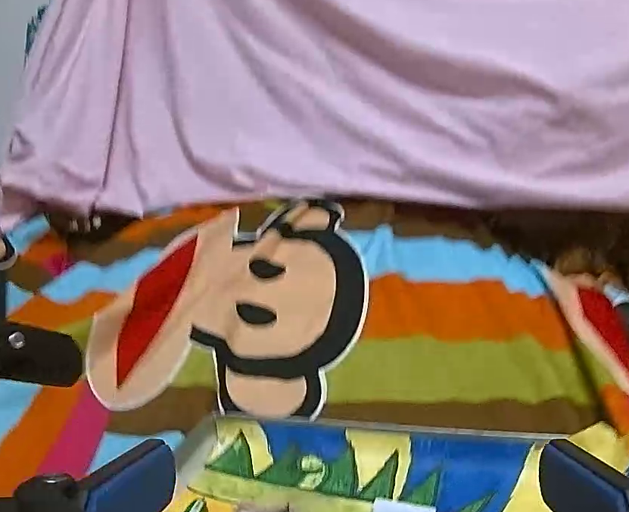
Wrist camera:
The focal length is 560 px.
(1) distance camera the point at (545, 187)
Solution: about 65.9 cm
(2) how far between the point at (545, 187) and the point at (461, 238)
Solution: about 12.5 cm
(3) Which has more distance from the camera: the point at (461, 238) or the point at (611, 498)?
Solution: the point at (461, 238)
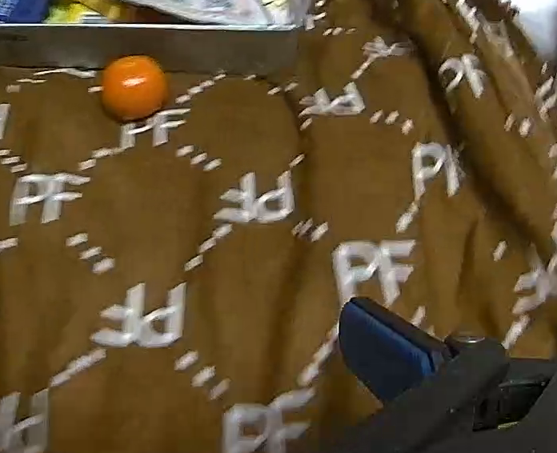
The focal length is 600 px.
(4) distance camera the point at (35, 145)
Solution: about 27.3 cm
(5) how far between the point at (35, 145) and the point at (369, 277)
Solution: about 17.1 cm
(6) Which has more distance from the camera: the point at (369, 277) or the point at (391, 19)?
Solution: the point at (391, 19)
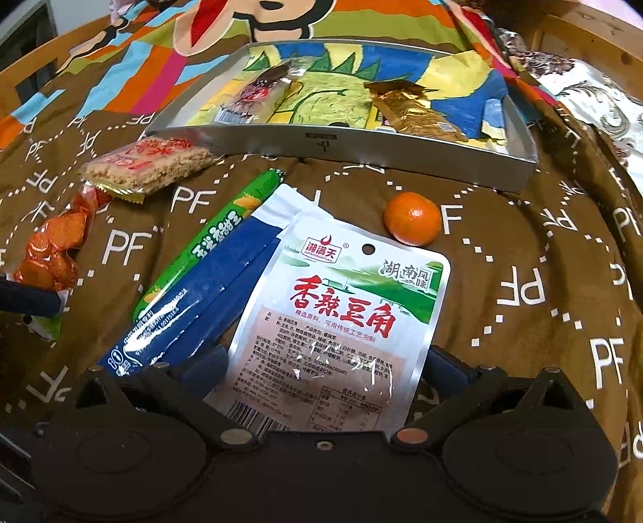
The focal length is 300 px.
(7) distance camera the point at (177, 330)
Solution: about 13.7 cm
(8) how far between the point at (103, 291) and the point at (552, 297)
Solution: about 26.3 cm
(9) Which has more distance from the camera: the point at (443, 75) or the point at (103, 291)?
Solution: the point at (443, 75)
